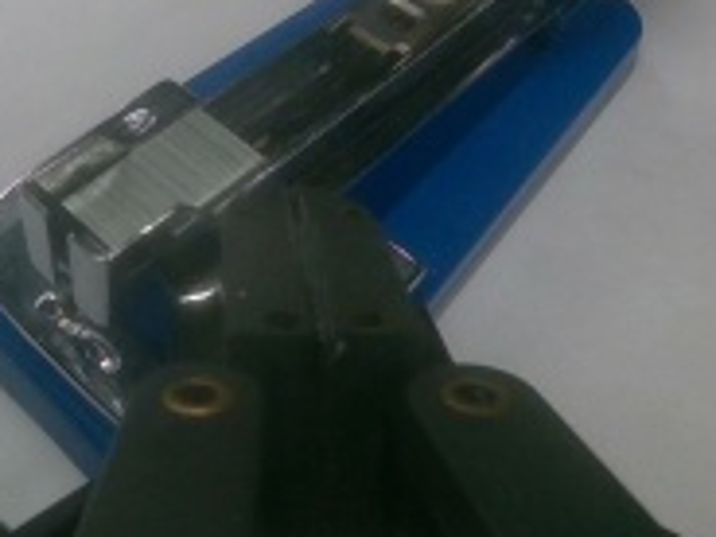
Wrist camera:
How far off is the stapler at <317, 134> from whoever took this picture?
(A) 98 millimeters
(B) 60 millimeters
=> A
For this image, determine the depth of point <21, 254>.
(A) 197 millimeters
(B) 107 millimeters
=> B
Estimate the distance from the camera to point <608, 52>.
(A) 165 millimeters
(B) 356 millimeters
=> A
How far does the camera sit from point <157, 254>?
(A) 83 millimeters
(B) 163 millimeters
=> A
Is point <17, 305> more than 300 millimeters from where the picture was taken?
(A) No
(B) Yes
=> A
Tell me the distance between the camera and point <332, 515>.
(A) 77 millimeters
(B) 112 millimeters
=> A
How far back from the lens is point <262, 71>?
(A) 60 millimeters
(B) 101 millimeters
=> B
Checking: how far is point <91, 262> from my camera right now?
(A) 154 millimeters
(B) 79 millimeters
=> B
